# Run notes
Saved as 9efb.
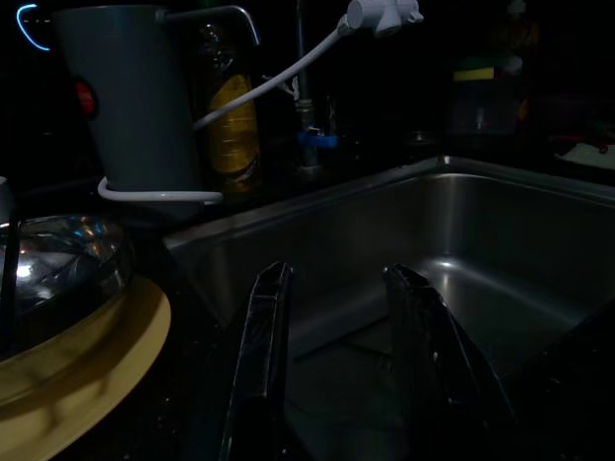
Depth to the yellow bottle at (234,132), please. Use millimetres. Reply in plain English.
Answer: Measured from the camera, the yellow bottle at (234,132) is 572mm away.
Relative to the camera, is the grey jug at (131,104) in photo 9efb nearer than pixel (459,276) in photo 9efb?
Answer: Yes
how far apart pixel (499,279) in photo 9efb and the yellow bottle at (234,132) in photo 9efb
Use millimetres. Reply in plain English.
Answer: Measured point to point, pixel (499,279) in photo 9efb and the yellow bottle at (234,132) in photo 9efb are 488mm apart.
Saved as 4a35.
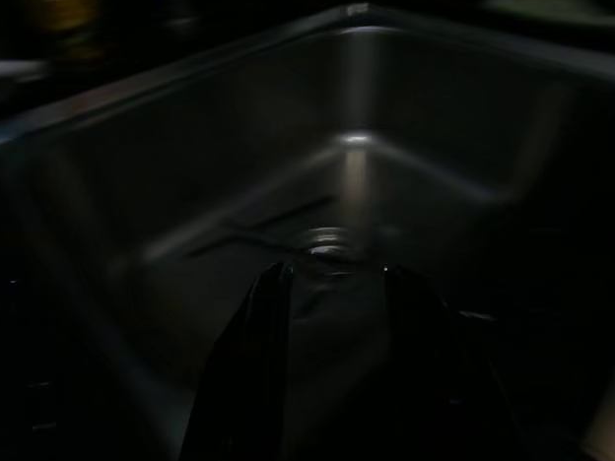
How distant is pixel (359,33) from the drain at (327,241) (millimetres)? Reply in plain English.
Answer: A straight line from the drain at (327,241) to pixel (359,33) would be 303mm long.
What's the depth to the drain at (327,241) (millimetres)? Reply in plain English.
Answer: The drain at (327,241) has a depth from the camera of 540mm.
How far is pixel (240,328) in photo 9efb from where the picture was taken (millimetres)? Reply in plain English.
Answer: The distance between the lens and pixel (240,328) in photo 9efb is 79mm.
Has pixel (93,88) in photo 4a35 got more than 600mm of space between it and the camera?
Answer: No
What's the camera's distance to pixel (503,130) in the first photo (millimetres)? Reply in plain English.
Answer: The scene depth at pixel (503,130) in the first photo is 796mm.
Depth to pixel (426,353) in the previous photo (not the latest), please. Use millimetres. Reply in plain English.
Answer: The distance from the camera to pixel (426,353) in the previous photo (not the latest) is 75mm.
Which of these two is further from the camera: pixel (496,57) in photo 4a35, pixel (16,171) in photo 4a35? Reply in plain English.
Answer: Seen from the camera, of pixel (496,57) in photo 4a35 and pixel (16,171) in photo 4a35 the further one is pixel (496,57) in photo 4a35.
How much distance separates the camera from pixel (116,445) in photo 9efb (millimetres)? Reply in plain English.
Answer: Pixel (116,445) in photo 9efb is at a depth of 208mm.
